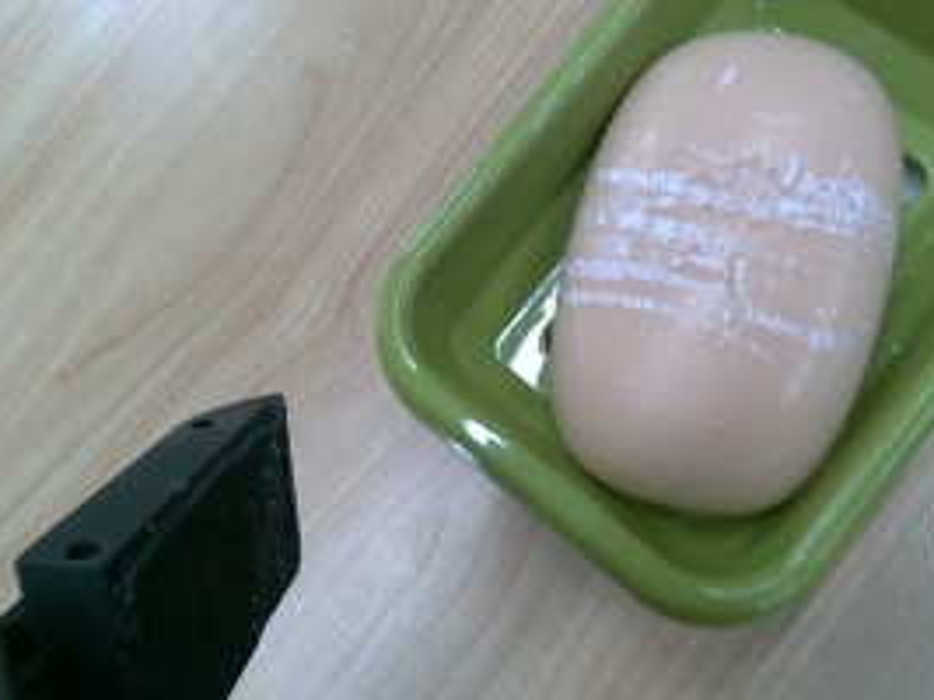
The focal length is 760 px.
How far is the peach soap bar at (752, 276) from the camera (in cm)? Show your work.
Real size ~ 5.5 cm
Opposite edges: (576, 226), (882, 314)
Apparent size = sqrt((882 - 576)**2 + (314 - 226)**2) = 318 px
Depth = focal length * real size / apparent size = 760 * 5.5 / 318 = 13.1 cm
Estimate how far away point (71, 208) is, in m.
0.189
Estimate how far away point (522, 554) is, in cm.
16.4
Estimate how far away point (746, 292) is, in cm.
12.7
